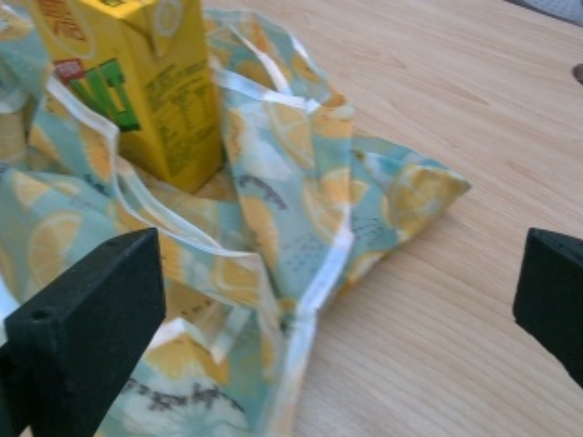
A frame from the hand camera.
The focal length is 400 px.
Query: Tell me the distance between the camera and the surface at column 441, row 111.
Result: 0.284 meters
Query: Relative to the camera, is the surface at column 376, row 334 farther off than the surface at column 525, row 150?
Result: no
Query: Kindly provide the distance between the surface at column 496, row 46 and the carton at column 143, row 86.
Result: 0.321 meters
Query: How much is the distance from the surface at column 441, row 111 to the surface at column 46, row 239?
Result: 0.257 meters
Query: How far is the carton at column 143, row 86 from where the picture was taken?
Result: 0.165 meters
